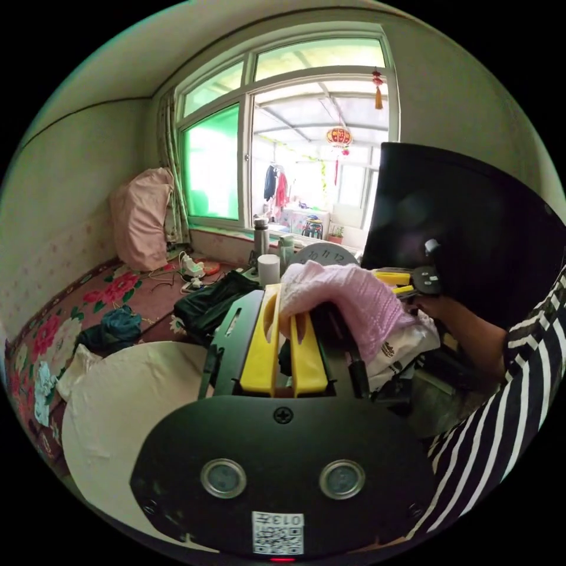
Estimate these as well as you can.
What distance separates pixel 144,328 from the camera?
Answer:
87.5 cm
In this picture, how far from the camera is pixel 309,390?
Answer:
6.1 cm
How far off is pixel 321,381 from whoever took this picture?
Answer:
6.3 cm
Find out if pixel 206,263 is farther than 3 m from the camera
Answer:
No
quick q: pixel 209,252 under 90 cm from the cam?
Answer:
No
